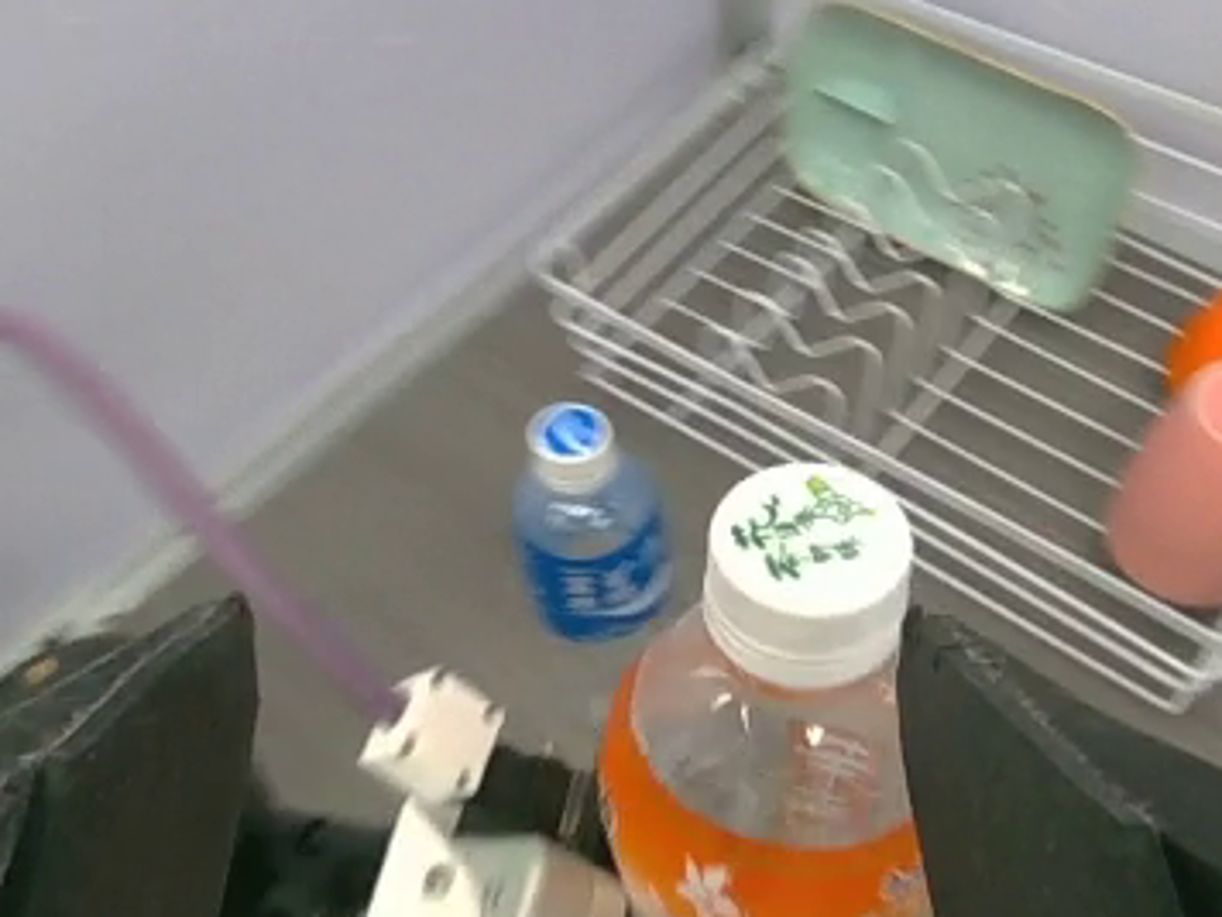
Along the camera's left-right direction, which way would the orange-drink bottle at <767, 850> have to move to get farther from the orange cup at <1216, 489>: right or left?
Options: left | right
left
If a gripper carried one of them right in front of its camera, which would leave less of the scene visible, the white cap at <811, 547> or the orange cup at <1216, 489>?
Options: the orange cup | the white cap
the orange cup
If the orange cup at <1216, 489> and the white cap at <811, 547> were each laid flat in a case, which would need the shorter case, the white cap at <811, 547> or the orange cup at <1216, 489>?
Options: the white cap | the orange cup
the white cap
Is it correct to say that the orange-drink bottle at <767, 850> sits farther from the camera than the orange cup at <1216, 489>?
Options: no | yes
no
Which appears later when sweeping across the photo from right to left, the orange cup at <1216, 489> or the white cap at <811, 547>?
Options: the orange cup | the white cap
the white cap
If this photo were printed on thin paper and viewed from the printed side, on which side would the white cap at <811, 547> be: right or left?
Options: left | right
right
